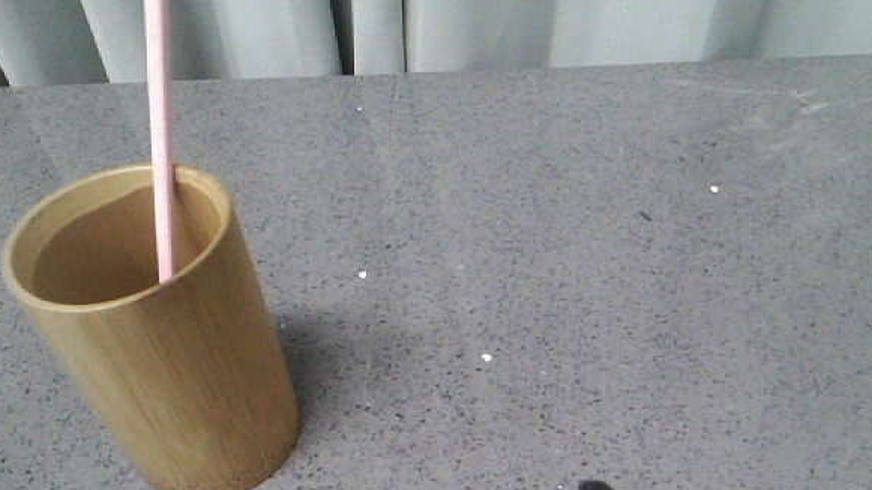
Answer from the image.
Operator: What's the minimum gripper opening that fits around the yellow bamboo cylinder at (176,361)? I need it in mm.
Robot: about 75 millimeters
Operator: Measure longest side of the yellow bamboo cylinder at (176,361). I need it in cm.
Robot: about 14.5 centimeters
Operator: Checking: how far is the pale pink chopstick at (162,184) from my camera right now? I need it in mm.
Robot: about 286 millimeters
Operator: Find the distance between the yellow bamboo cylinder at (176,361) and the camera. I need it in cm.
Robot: about 26.4 centimeters
